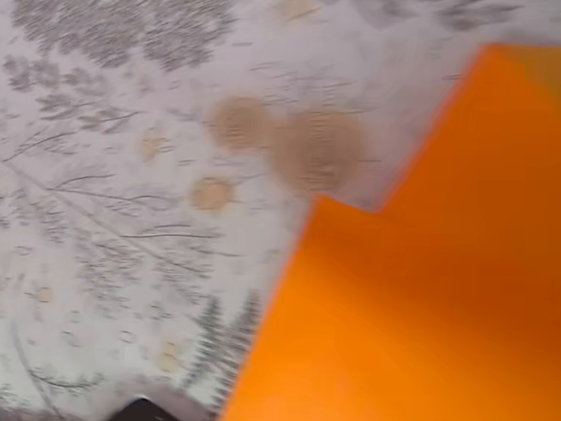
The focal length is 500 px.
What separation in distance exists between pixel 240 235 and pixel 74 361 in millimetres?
108

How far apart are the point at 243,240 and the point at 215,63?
0.316ft

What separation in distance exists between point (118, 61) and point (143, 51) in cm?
1.6

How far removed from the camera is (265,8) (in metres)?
0.294

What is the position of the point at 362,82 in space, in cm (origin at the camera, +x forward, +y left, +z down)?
(28.0, -3.6, -6.0)

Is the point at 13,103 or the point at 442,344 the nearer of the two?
the point at 442,344

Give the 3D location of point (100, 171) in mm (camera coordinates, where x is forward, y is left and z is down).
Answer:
(275, 102, -21)

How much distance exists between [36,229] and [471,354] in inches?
8.44

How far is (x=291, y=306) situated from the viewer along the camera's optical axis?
0.226 m

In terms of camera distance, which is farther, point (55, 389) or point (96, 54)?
point (96, 54)

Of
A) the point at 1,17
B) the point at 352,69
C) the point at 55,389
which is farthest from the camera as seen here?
the point at 1,17

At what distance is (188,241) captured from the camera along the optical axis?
264mm

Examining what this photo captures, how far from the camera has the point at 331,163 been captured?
27.1 cm

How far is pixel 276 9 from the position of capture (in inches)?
11.53

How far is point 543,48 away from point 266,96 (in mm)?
120

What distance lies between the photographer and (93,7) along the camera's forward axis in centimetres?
30.2

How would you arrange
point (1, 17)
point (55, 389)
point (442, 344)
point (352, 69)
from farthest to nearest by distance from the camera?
1. point (1, 17)
2. point (352, 69)
3. point (55, 389)
4. point (442, 344)

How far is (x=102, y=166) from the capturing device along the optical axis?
27.6 cm

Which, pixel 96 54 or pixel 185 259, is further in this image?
pixel 96 54

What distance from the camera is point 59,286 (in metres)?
0.260

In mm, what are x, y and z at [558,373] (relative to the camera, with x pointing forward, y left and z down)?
(208, -86, 51)

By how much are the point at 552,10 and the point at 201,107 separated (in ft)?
0.535

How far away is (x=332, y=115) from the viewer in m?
0.277
